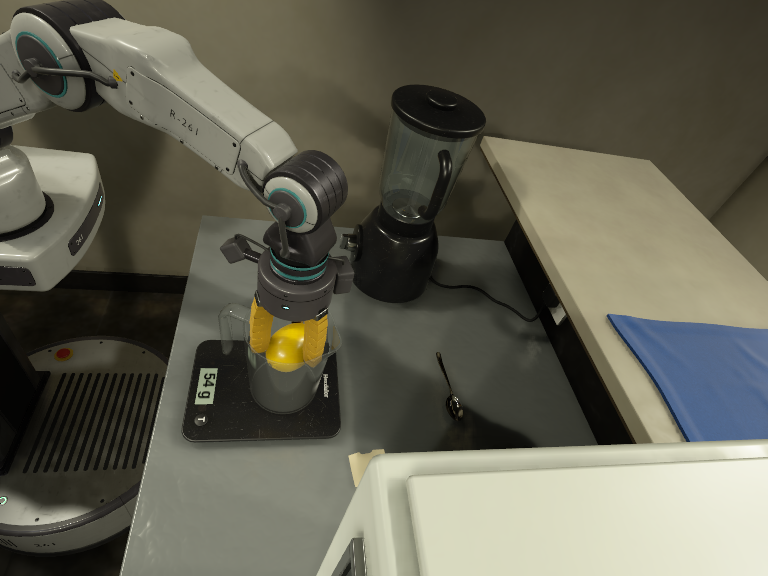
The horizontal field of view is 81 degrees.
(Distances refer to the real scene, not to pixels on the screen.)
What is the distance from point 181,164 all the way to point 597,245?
1298 millimetres

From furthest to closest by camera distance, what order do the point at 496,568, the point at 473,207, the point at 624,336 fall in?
the point at 473,207 → the point at 624,336 → the point at 496,568

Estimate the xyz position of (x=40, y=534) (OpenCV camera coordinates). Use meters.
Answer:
(-0.789, 0.566, 1.031)

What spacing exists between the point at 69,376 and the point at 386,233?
1092mm

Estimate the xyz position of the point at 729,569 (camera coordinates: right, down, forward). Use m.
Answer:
(0.127, 0.104, 0.165)

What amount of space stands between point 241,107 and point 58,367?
1262mm

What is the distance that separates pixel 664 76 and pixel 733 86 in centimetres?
27.6

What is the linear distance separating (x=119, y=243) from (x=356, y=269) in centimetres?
123.6

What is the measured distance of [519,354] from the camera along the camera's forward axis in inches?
33.91

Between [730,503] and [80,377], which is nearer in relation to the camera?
[730,503]

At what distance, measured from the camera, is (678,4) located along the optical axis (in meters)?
1.30

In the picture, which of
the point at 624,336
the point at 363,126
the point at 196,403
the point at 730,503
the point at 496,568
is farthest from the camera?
the point at 363,126

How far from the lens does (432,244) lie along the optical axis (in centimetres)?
82.1

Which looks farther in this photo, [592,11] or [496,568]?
[592,11]

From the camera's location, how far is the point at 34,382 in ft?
3.99

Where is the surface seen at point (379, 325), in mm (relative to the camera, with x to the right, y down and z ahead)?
(-8, 70, 836)

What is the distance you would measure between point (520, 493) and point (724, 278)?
74.1 cm

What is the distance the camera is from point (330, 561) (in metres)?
0.25

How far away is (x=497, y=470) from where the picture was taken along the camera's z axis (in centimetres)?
17.9

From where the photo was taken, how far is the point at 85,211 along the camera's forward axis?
79.0cm

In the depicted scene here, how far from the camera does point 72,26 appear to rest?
40.2cm

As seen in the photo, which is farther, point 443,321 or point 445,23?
point 445,23

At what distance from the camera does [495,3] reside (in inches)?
48.64
